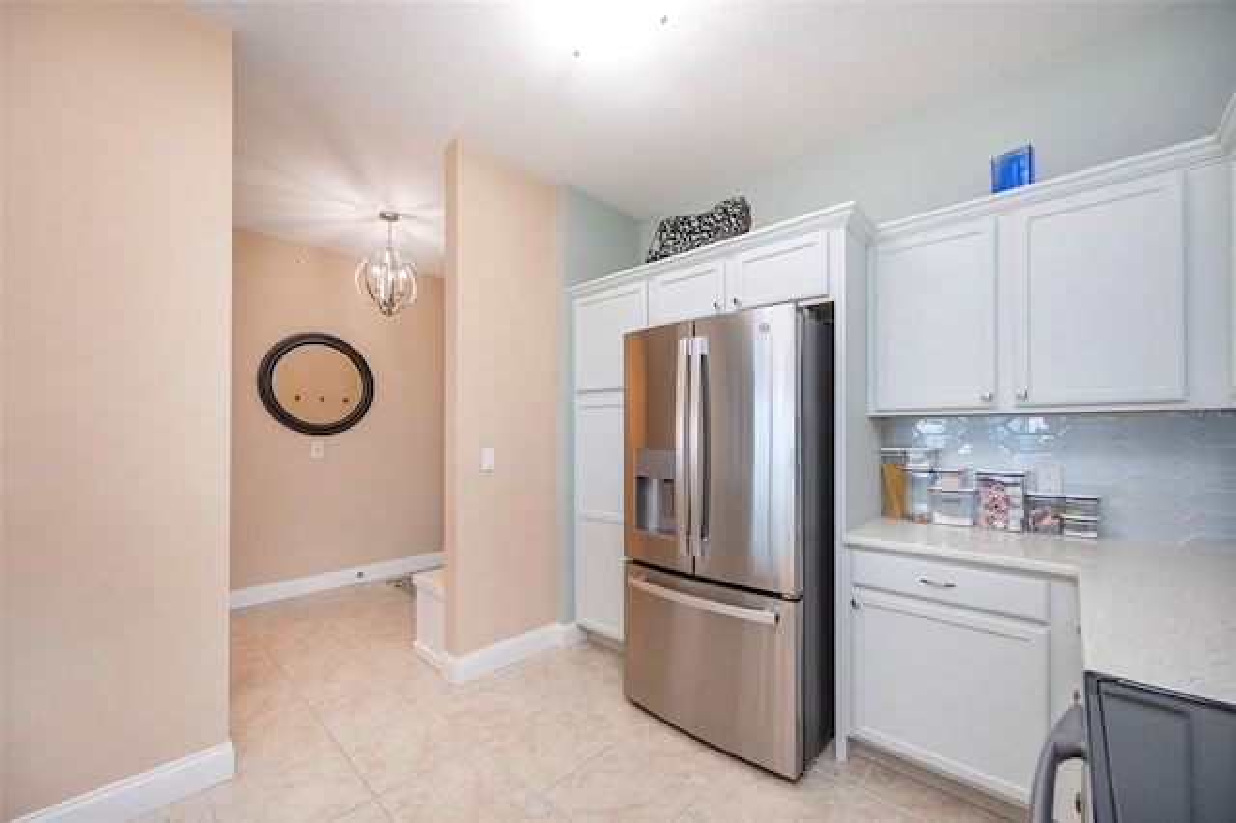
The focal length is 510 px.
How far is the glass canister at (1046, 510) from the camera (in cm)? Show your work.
Edge pixels: (1044, 493), (1044, 534)
Physical size: about 15.8 cm
Size in pixels = 534 - 493 = 41 px
Depth = focal length * physical size / size in pixels = 510 * 15.8 / 41 = 196.5 cm
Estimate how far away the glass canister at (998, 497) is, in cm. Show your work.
Edge pixels: (1000, 471), (1000, 530)
Physical size: about 23.5 cm
Size in pixels = 530 - 471 = 59 px
Depth = focal length * physical size / size in pixels = 510 * 23.5 / 59 = 203.1 cm
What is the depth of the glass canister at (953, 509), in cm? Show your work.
Edge pixels: (930, 506), (977, 506)
Physical size: about 19.3 cm
Size in pixels = 977 - 930 = 47 px
Depth = focal length * physical size / size in pixels = 510 * 19.3 / 47 = 209.4 cm
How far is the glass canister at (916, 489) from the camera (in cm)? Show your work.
Edge pixels: (918, 465), (917, 521)
Physical size: about 24.2 cm
Size in pixels = sqrt((918 - 917)^2 + (521 - 465)^2) = 56 px
Depth = focal length * physical size / size in pixels = 510 * 24.2 / 56 = 220.4 cm
